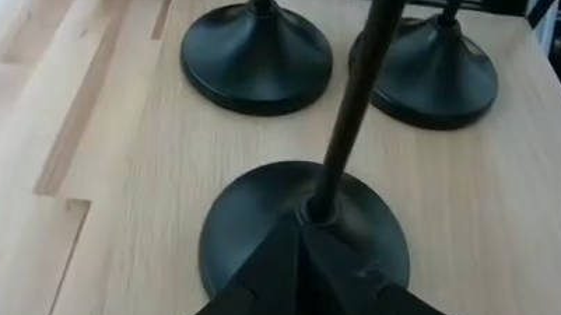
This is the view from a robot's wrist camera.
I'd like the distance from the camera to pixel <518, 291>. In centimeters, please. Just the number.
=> 15.5
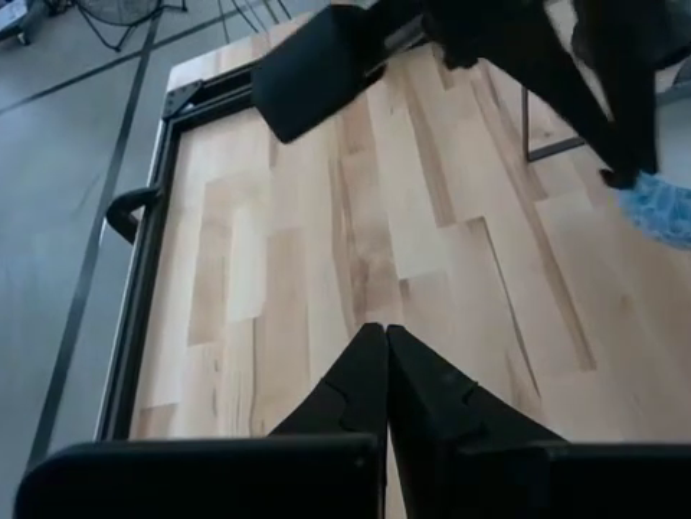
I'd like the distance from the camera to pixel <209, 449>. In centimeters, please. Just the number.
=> 3.6
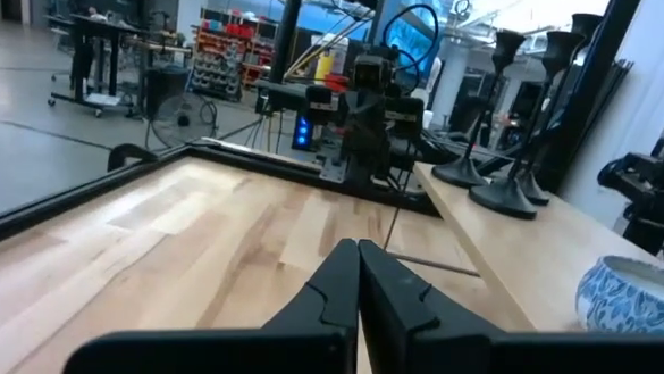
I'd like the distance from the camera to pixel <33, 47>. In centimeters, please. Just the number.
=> 405.3
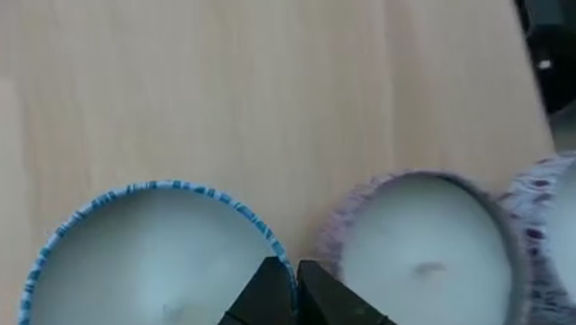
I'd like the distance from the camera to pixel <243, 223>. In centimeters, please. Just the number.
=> 11.7
